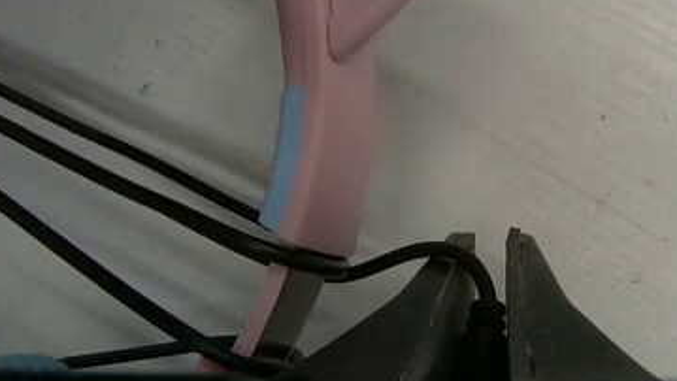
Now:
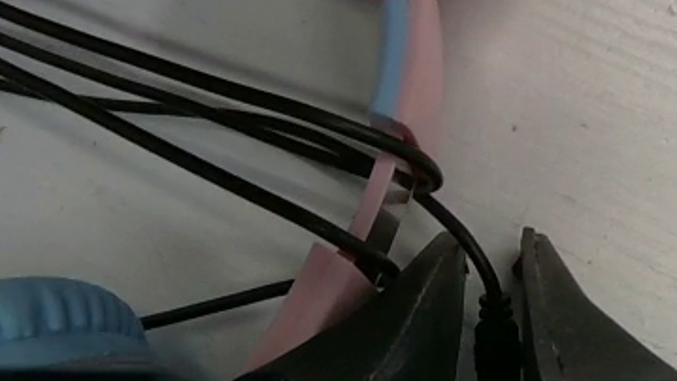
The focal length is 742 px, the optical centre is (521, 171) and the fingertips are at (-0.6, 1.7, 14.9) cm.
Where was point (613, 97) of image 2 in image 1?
out of view
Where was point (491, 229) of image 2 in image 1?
[575, 208]
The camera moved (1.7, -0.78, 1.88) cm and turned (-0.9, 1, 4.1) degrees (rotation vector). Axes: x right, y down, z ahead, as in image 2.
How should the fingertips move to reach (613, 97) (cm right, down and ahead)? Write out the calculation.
Match in image 1: out of view, so can't triangulate
Estimated depth ≈ 15.9 cm
Right of the camera = (x - centre x) · depth / focal length = (613 - 521) · 15.9 / 742 = 2.0 cm
Down from the camera = (y - centre y) · depth / focal length = (97 - 171) · 15.9 / 742 = -1.6 cm
From the fingertips = (right, down, depth) - fingertips = (2.0, -1.6, 15.9) - (-0.6, 1.7, 14.9) = (2.6, -3.3, 1.0) cm
Between the fingers? no
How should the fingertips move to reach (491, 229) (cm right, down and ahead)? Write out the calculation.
Match in image 1: (575, 208)
Lens distortion: small
With the camera's turn undone = (575, 208) rotated by (0.9, -1, -4.1) degrees = (564, 193)
Shift in x = 564 - 491 = 73 px
Pixels from centre = 564 - 521 = 43 px
Depth = (focal length · move right - pixels from centre · move ahead) / shift = (742 · 1.7 - 43 · 1.88) / 73 = (1261.4 - 80.84) / 73 = 1180.56 / 73 = 16.2 cm
Right of the camera = (x - centre x) · depth / focal length = (491 - 521) · 16.2 / 742 = -0.7 cm
Down from the camera = (y - centre y) · depth / focal length = (229 - 171) · 16.2 / 742 = 1.3 cm
From the fingertips = (right, down, depth) - fingertips = (-0.7, 1.3, 16.2) - (-0.6, 1.7, 14.9) = (-0.1, -0.4, 1.3) cm
Between the fingers? maybe
